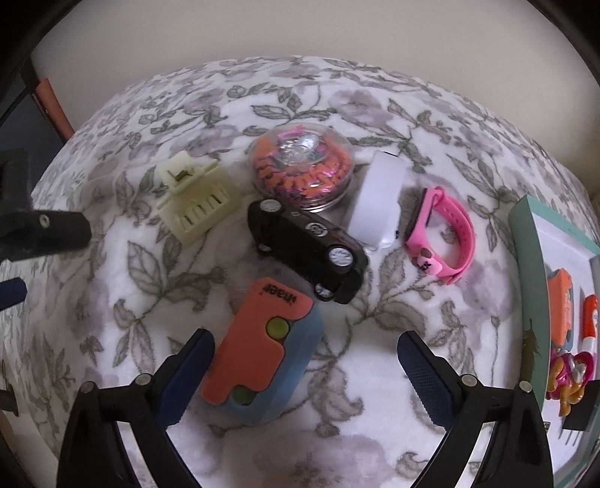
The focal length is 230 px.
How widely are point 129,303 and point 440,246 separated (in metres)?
0.218

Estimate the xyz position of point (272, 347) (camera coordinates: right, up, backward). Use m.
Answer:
(-0.014, -0.036, -0.095)

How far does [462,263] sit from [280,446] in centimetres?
15.2

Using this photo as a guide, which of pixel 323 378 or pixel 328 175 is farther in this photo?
pixel 328 175

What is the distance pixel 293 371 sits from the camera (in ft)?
0.314

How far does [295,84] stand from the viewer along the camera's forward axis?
23.0 centimetres

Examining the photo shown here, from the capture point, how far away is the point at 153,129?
212 mm

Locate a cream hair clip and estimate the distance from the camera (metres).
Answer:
(195, 198), 0.127 metres

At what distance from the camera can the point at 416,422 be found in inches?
3.80

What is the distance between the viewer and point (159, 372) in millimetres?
68

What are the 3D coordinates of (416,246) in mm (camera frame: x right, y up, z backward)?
(66, 11, -125)

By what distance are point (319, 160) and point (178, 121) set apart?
0.209 meters

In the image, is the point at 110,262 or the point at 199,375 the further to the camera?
the point at 110,262

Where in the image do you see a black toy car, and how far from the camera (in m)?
(306, 249), 0.109 m

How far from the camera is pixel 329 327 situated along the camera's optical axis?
12.1 cm

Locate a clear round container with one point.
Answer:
(302, 167)

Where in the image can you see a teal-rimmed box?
(529, 285)

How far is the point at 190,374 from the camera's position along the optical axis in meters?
0.078

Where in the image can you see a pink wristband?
[443, 236]

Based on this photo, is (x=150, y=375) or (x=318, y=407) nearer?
(x=150, y=375)

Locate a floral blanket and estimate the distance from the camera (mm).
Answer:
[112, 262], 140 mm

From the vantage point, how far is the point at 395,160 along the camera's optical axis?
10.9cm

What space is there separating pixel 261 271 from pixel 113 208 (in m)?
0.174
